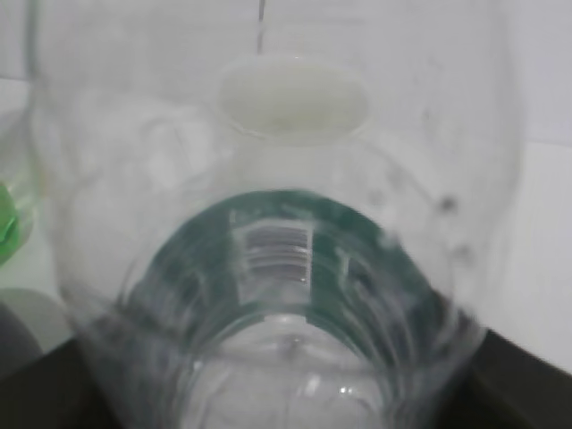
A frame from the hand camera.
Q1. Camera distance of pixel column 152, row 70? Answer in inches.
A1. 13in.

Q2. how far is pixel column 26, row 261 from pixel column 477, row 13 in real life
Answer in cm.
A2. 31cm.

